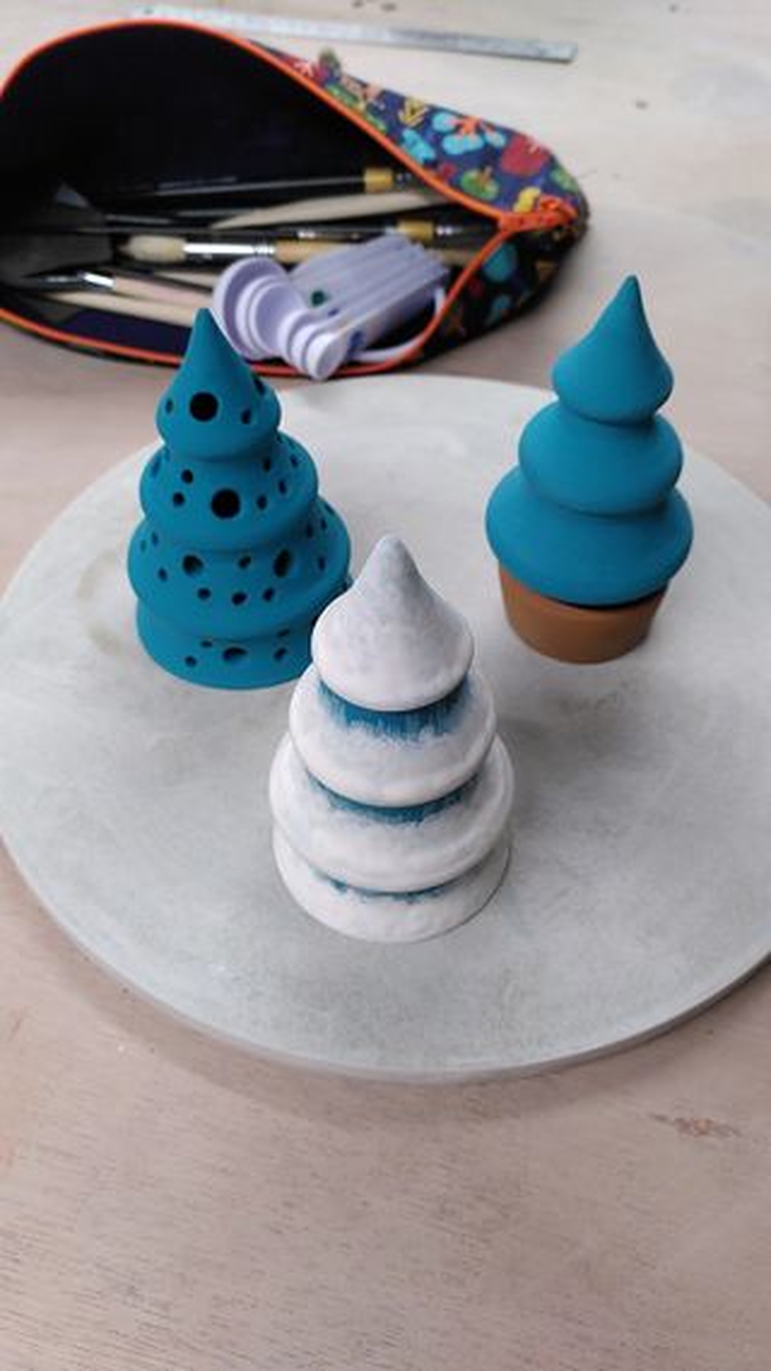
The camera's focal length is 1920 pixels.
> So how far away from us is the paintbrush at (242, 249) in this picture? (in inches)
30.3
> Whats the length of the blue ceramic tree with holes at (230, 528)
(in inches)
4.5
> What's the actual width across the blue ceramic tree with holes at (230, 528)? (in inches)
2.5
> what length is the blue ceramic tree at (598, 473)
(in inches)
3.9
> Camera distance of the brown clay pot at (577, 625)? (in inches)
23.3
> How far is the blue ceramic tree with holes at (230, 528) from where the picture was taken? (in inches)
22.6
